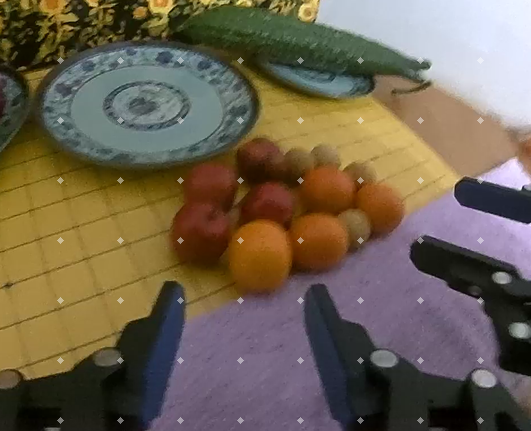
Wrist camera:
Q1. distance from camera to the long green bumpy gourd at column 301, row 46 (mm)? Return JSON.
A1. {"estimate_mm": 309}

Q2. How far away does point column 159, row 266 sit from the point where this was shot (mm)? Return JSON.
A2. {"estimate_mm": 175}

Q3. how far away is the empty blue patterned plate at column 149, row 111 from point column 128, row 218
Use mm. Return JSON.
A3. {"estimate_mm": 99}

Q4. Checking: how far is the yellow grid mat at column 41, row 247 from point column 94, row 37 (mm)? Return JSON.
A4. {"estimate_mm": 232}

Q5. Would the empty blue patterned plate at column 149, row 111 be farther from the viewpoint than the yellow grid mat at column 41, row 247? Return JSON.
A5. {"estimate": true}

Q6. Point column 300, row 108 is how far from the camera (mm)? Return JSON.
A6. {"estimate_mm": 308}

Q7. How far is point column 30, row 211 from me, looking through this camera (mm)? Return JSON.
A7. {"estimate_mm": 171}

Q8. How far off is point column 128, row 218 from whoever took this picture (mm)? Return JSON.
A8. {"estimate_mm": 188}

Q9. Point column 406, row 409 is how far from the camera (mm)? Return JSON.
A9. {"estimate_mm": 59}

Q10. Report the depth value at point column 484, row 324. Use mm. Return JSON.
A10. {"estimate_mm": 194}

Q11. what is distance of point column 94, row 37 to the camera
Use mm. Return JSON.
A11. {"estimate_mm": 279}

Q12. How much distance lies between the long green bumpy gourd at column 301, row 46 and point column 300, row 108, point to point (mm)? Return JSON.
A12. {"estimate_mm": 66}

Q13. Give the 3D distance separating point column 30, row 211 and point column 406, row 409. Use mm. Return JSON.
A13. {"estimate_mm": 206}

